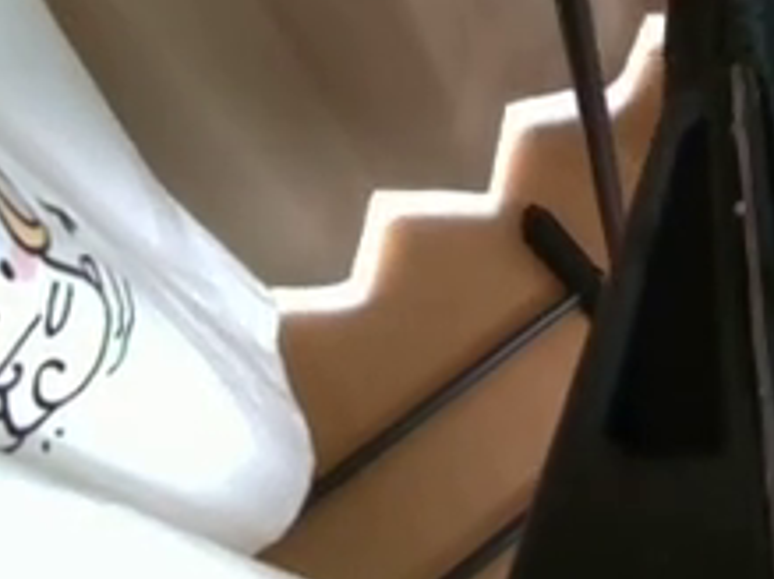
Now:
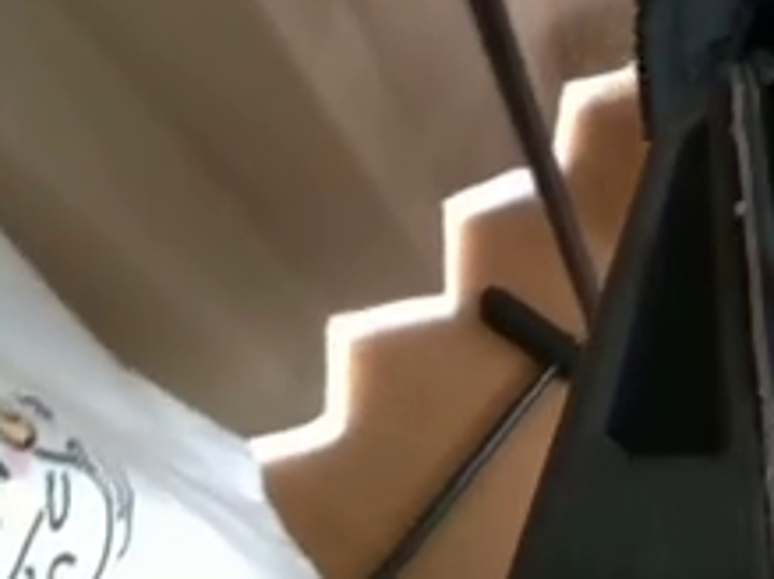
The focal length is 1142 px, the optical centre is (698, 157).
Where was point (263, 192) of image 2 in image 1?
[336, 61]
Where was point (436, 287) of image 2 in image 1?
[482, 186]
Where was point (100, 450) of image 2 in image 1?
[113, 267]
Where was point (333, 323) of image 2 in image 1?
[377, 197]
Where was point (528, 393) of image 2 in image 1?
[549, 313]
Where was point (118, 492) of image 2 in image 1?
[120, 311]
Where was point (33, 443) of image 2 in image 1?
[46, 250]
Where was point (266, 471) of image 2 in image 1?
[283, 323]
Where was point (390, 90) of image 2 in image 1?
out of view
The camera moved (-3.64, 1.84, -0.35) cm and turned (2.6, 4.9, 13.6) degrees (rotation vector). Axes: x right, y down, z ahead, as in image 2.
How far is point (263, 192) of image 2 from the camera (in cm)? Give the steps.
Match in image 1: (336, 61)
Lens distortion: small
Corrected for the turn = (336, 61) rotated by (-2.6, -4.9, -13.6) degrees = (220, 213)
Shift in x = 220 − 263 = -43 px
Pixels from centre = 220 − 698 = -478 px
Depth = (focal length × move right − pixels from centre × move ahead) / shift = (1142 × (-3.64) − (-478) × (-0.35)) / (-43) = (-4156.88 − 167.3) / (-43) = -4324.18 / (-43) = 100.6 cm
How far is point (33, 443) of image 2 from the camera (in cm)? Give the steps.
Match in image 1: (46, 250)
Lens distortion: too large to triangulate
Estimated depth ≈ 52.7 cm
